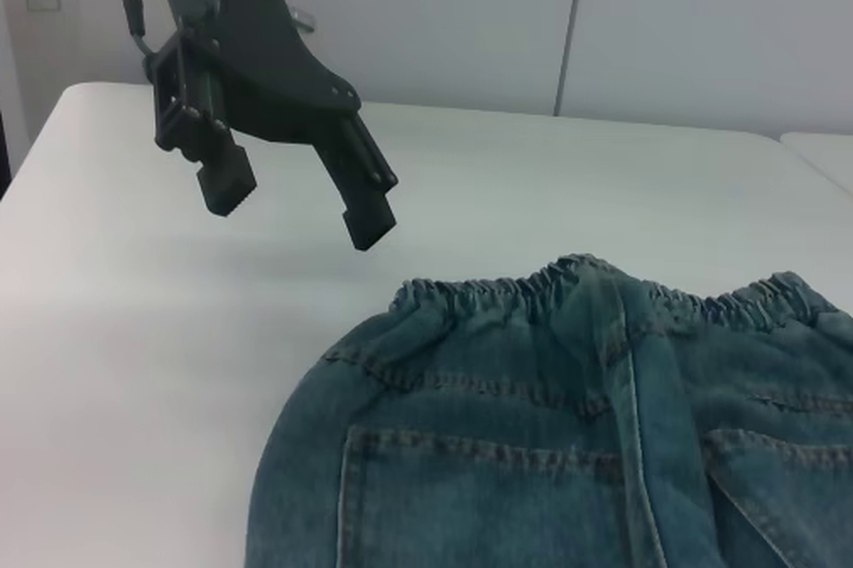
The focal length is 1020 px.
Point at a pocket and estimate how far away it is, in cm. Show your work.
Position in the image: (453, 521)
Opposite edges: (340, 518), (624, 518)
Apparent size = 624 − 340 = 284 px
Real size ≈ 10.5 cm
Distance = focal length × real size / apparent size = 1020 × 10.5 / 284 = 37.7 cm
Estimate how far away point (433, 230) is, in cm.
62.3
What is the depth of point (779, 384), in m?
0.482
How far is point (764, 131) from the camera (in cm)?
94.8
